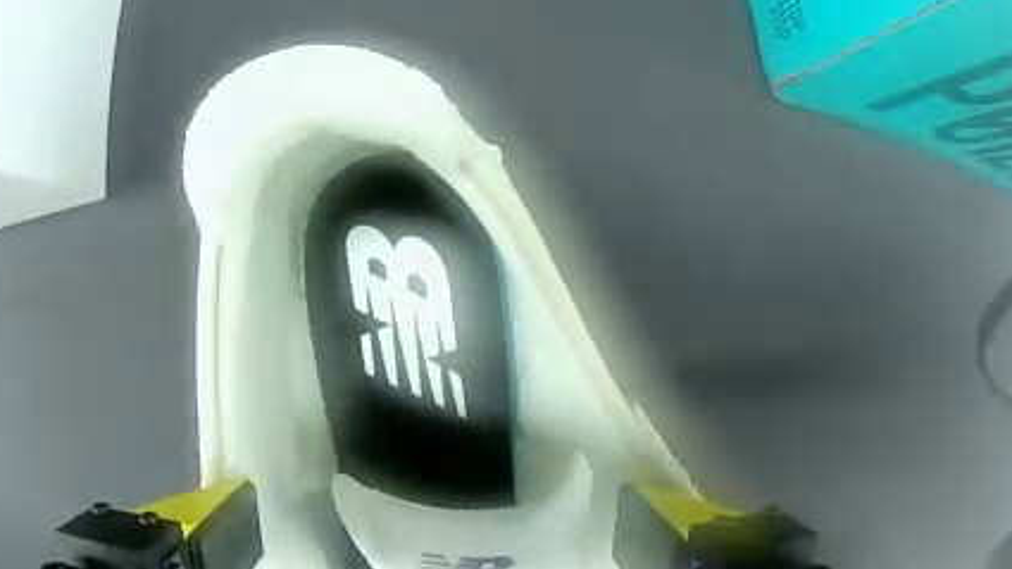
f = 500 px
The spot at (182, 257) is 0.0 cm above the work surface.
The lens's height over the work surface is 18.9 cm.
